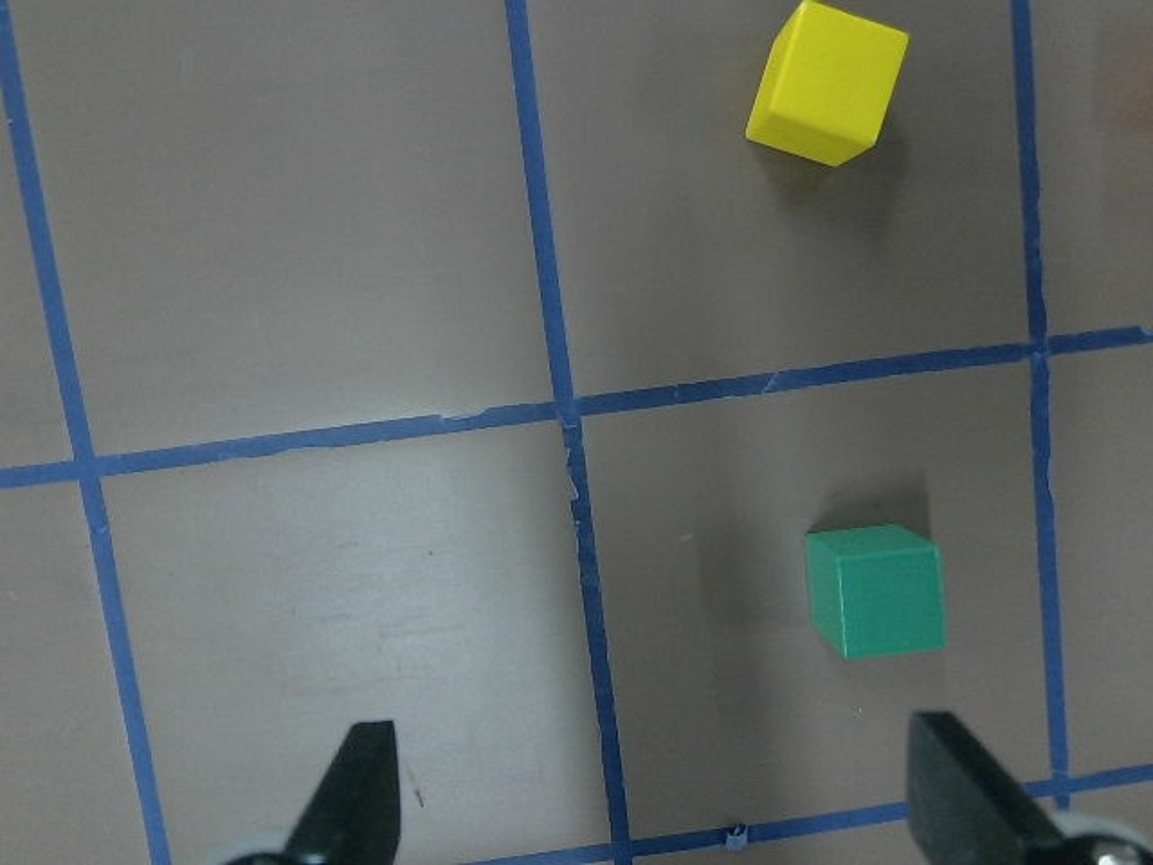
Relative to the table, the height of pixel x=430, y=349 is 0 millimeters.
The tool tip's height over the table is 271 millimeters.
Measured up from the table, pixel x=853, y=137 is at 50 millimeters.
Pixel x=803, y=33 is 52 millimeters above the table.
